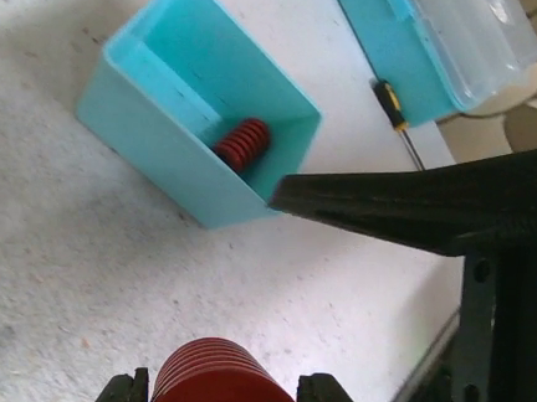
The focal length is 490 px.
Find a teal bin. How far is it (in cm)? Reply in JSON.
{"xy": [180, 75], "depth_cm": 37.5}
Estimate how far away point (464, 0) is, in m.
0.478
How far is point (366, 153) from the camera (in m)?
0.503
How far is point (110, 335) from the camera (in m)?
0.294
